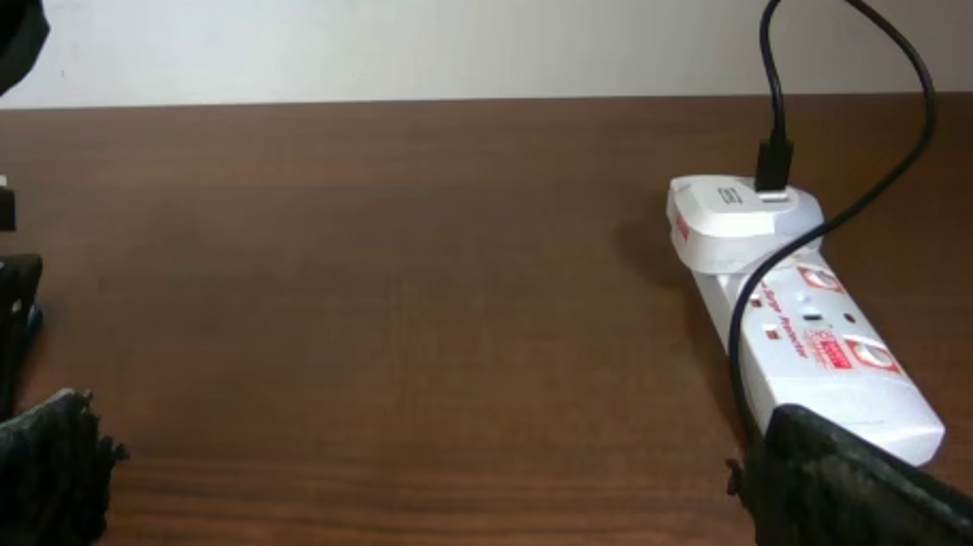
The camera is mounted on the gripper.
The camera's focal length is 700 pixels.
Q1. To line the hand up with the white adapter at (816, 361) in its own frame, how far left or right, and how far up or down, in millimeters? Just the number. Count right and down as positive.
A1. (164, 124)

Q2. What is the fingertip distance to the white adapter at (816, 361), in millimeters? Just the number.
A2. 266

